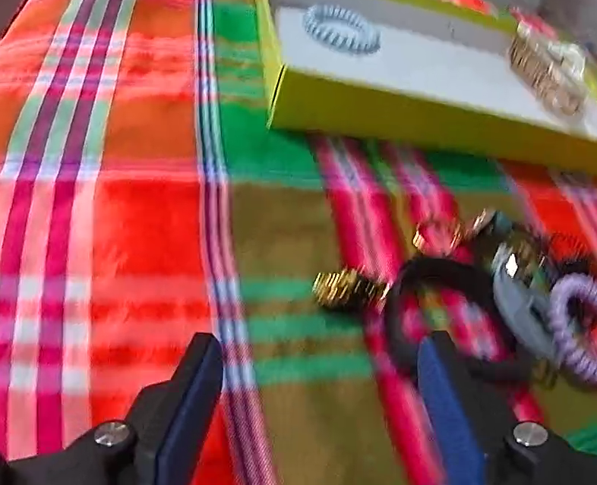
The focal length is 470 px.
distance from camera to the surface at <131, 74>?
21.5cm.
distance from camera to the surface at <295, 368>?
14.9cm.
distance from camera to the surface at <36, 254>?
14.4cm.
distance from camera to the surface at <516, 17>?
43.9cm.
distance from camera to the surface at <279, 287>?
16.6cm.
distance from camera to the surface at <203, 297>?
15.4cm.
